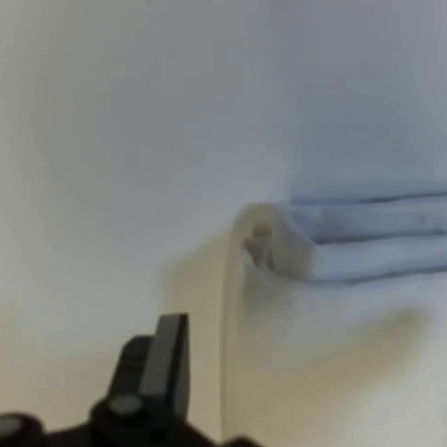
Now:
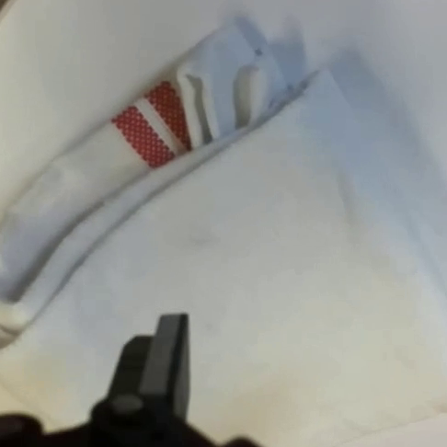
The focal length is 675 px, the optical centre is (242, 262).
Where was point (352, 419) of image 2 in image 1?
out of view
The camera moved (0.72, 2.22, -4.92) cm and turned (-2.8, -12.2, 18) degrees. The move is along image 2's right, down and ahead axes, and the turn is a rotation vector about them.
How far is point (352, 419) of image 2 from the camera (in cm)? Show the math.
In image 1: out of view, so can't triangulate
Estimated depth ≈ 32.7 cm
